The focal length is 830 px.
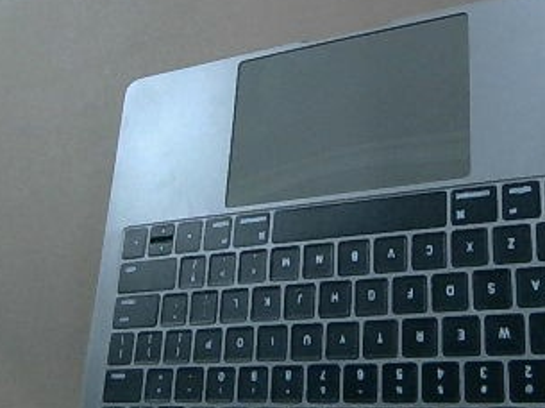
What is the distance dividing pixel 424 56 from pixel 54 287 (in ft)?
0.848

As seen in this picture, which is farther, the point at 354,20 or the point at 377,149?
the point at 354,20

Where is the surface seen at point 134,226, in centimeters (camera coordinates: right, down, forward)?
(-7.6, 1.2, 47.2)

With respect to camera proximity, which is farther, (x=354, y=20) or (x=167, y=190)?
(x=167, y=190)

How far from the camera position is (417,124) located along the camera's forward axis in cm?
38.7

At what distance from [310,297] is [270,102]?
110 mm

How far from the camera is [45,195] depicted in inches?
20.98

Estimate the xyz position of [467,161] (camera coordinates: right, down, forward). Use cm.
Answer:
(8.8, -1.9, 36.8)

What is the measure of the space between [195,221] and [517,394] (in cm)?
19.3

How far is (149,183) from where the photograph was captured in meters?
0.476

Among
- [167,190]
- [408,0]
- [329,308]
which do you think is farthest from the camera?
[167,190]

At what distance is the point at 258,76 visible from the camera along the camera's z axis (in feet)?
1.483

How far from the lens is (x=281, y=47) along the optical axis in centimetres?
44.8

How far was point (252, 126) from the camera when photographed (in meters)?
0.443

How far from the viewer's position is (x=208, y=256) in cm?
43.7

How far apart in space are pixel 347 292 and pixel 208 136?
5.07 inches

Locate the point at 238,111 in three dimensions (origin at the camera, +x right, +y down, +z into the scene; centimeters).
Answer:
(-1.8, -5.0, 45.2)

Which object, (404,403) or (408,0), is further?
(408,0)

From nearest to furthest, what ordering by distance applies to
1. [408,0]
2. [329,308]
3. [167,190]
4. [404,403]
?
1. [404,403]
2. [329,308]
3. [408,0]
4. [167,190]

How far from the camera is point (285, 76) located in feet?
1.448

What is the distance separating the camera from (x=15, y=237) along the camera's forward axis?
538mm

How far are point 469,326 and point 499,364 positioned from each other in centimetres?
2.0

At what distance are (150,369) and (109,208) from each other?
100mm
